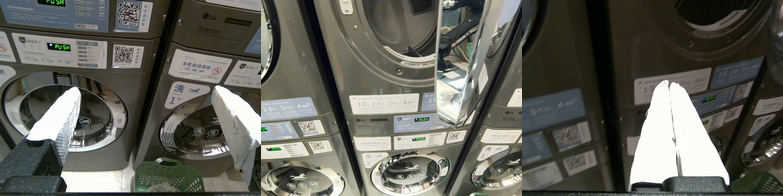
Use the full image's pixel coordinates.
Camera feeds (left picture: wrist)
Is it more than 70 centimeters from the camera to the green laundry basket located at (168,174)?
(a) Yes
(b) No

a

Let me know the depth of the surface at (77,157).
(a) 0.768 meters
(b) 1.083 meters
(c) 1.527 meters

b

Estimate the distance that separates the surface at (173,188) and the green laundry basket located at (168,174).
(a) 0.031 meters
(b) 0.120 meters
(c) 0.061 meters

b

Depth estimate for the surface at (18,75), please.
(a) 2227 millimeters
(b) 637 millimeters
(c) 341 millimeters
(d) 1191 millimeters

b

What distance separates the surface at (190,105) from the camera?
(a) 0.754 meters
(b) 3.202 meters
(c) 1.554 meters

a

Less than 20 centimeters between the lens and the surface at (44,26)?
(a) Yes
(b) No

b

